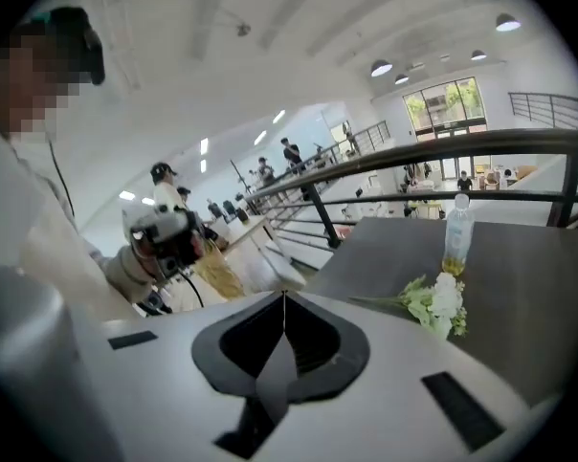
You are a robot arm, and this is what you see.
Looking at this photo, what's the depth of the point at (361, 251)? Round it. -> 0.5 metres
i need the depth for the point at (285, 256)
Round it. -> 2.1 metres
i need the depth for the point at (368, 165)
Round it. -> 0.6 metres
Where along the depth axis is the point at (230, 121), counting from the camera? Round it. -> 1.9 metres
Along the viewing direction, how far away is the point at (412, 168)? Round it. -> 4.7 metres
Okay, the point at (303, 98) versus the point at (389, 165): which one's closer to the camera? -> The point at (389, 165)
